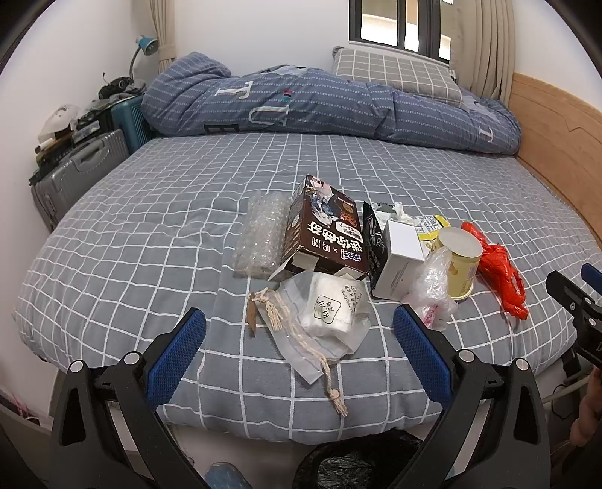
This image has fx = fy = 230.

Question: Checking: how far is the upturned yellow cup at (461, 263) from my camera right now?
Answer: 0.216 m

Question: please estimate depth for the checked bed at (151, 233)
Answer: 0.335 m

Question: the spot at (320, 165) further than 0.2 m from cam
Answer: Yes

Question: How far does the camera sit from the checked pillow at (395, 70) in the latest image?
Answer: 0.770 m

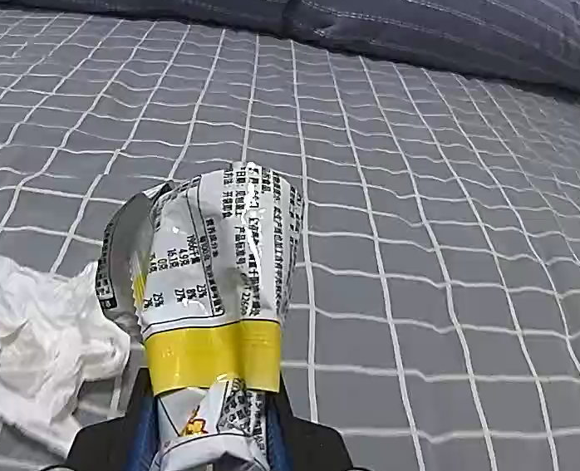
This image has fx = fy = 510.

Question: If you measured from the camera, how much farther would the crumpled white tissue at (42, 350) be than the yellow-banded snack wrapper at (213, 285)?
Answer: 0.094 m

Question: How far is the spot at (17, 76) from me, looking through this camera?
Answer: 0.475 m

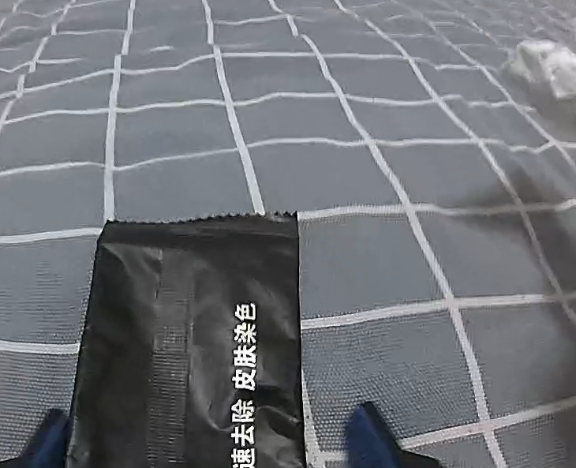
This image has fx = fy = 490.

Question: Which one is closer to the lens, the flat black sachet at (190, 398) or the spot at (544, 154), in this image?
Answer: The flat black sachet at (190, 398)

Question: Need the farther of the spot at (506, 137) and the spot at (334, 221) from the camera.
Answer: The spot at (506, 137)

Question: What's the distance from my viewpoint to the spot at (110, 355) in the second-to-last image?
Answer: 0.214 m

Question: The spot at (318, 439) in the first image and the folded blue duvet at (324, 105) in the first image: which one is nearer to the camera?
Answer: The spot at (318, 439) in the first image

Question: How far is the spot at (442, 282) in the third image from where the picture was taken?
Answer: 0.143 m

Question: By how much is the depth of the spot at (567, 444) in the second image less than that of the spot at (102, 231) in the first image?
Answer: 0.094 m

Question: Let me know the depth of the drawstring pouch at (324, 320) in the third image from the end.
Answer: 0.204 m

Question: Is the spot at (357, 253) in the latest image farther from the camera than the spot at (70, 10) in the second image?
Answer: No

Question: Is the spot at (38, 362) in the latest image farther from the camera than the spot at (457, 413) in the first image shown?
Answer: Yes

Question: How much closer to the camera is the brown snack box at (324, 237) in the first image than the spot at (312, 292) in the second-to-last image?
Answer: 0.039 m

